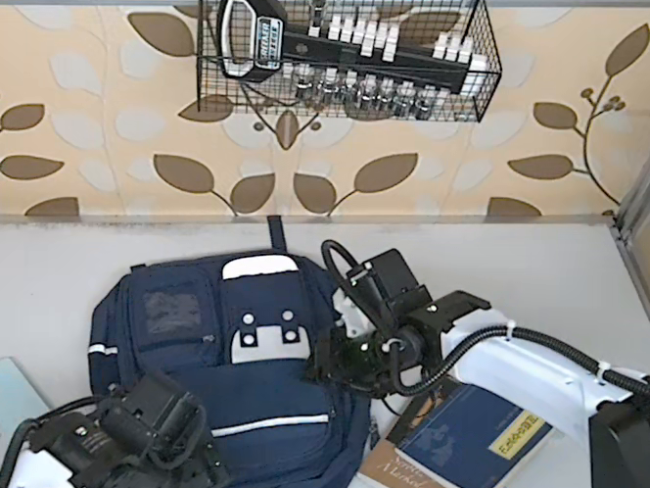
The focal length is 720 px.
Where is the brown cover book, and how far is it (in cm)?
(393, 475), 91.1 cm
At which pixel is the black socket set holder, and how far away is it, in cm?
(352, 66), 87.6 cm
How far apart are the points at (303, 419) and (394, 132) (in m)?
0.499
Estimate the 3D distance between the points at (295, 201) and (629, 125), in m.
0.533
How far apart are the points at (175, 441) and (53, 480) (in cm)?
14.3
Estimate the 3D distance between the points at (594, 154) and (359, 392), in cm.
62.6
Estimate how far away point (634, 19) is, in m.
0.993
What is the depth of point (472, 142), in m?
1.143
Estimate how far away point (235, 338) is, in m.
1.018
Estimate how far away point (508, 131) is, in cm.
112.4
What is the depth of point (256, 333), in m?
1.026
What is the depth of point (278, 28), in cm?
85.5
